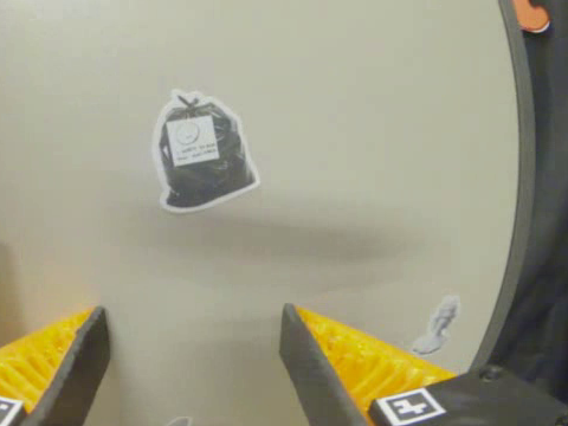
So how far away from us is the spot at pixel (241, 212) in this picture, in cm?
14.3 cm from the camera.
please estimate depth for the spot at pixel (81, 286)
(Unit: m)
Close to 0.128 m.
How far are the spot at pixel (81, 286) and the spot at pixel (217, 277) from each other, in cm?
Best guess: 5.2 cm.
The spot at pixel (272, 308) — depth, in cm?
Roughly 15.3 cm from the viewpoint.
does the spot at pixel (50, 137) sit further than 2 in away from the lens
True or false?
True
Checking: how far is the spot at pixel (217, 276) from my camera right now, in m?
Maybe 0.144 m.
